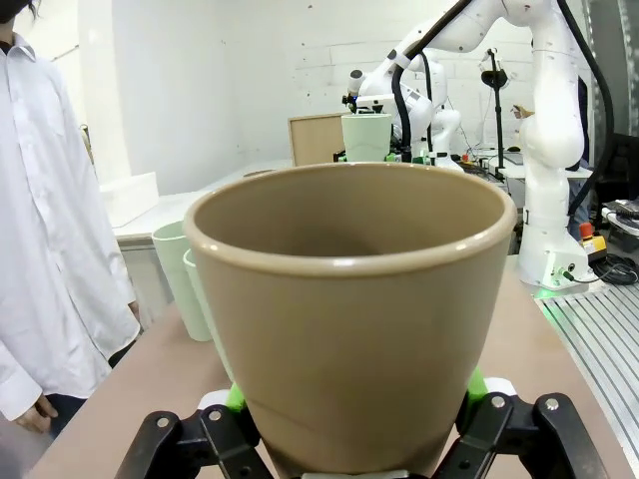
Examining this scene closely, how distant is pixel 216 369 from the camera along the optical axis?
423 millimetres

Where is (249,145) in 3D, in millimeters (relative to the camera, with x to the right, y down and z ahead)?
(-679, -959, 3330)

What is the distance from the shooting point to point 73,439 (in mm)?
299

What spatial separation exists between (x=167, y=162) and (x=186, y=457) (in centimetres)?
224.0

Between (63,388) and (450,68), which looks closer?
(63,388)

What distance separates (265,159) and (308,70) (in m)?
0.942

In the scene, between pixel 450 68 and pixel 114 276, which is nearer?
pixel 114 276

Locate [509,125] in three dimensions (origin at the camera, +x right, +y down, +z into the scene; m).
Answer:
(1.789, -1.137, 2.971)

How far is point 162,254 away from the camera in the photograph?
1.396ft

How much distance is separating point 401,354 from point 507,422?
47mm

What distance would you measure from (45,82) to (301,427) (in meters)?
0.755

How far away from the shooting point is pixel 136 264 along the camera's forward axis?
196.1cm

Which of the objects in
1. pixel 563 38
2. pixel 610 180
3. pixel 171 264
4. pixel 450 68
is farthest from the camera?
pixel 450 68

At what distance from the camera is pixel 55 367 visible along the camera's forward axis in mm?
468

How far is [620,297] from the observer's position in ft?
2.130

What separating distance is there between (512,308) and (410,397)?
481 millimetres

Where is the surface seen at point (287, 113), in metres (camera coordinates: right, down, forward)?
(-0.310, -1.237, 3.227)

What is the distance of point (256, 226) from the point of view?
0.357 ft

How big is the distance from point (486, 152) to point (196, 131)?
209.9 centimetres

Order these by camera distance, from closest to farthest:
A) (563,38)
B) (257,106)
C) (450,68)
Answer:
(563,38), (450,68), (257,106)

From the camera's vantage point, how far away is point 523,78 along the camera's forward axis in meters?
2.808

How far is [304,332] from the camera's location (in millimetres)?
60

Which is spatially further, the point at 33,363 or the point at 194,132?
the point at 194,132
